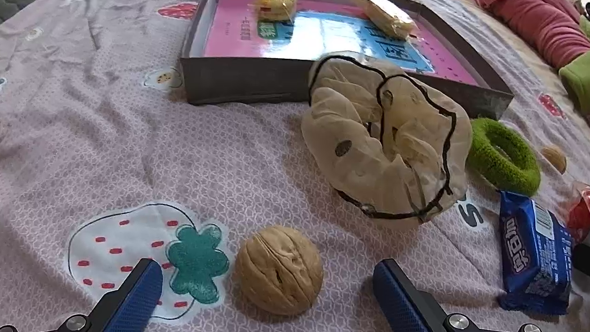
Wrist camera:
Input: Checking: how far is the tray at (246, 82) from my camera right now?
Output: 18.4 cm.
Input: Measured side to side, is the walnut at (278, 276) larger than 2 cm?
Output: Yes.
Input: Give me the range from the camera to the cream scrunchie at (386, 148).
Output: 13.5 cm.
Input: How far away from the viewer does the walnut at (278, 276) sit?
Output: 9.7 cm.
